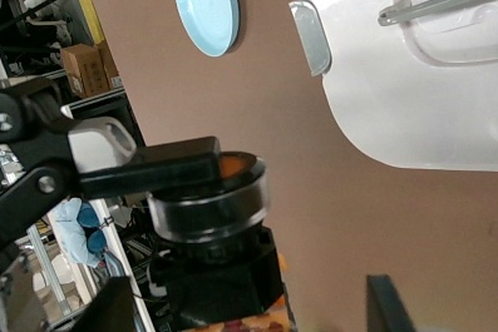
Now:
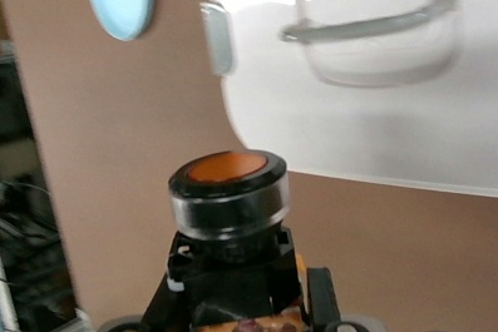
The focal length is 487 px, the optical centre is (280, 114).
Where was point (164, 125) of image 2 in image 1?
[268, 136]
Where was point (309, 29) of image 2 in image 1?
[409, 8]
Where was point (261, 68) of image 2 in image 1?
[361, 60]
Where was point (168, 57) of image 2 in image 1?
[262, 66]
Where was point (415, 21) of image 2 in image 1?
out of view
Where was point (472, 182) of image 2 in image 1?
out of view
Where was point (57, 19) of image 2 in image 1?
[154, 47]
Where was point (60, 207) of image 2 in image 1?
hidden
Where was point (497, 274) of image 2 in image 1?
out of view
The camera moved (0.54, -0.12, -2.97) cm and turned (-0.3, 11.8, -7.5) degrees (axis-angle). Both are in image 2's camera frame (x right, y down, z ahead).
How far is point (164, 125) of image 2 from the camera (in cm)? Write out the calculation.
In image 1: (268, 136)
Lens distortion: small
Corrected for the turn = (268, 136) rotated by (0.3, -11.8, 7.5) degrees = (163, 126)
Shift in x = 163 - 164 = -1 px, too small to triangulate
Depth ~ 82.8 cm
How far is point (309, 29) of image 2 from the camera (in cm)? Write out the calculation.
In image 1: (409, 8)
Lens distortion: small
Corrected for the turn = (409, 8) rotated by (0.3, -11.8, 7.5) degrees = (318, 20)
Shift in x = 318 - 309 = 9 px, too small to triangulate
Depth ~ 35.0 cm
